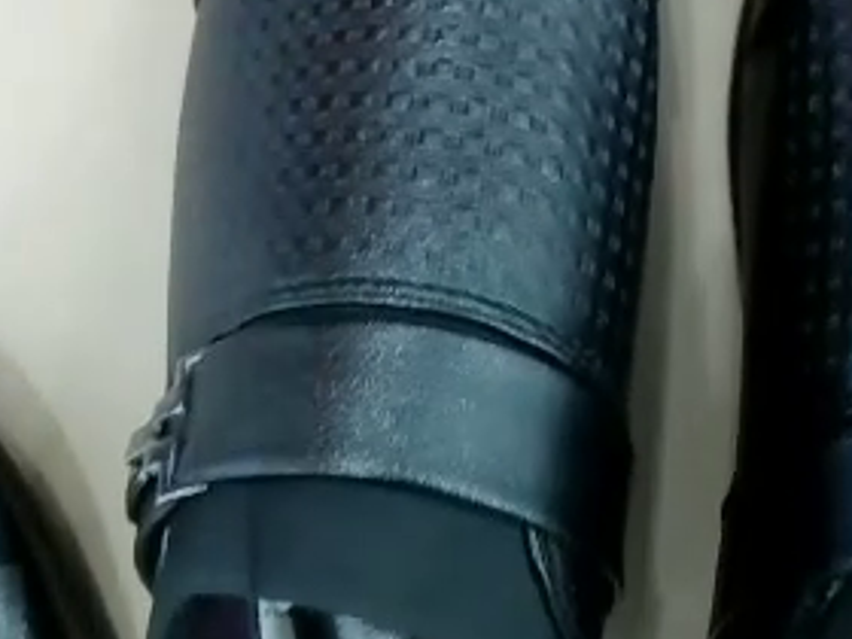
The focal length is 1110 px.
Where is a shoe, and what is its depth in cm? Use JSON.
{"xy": [381, 454], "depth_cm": 14.1}
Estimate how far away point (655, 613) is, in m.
0.242
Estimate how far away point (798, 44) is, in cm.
17.1
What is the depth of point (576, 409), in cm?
15.3
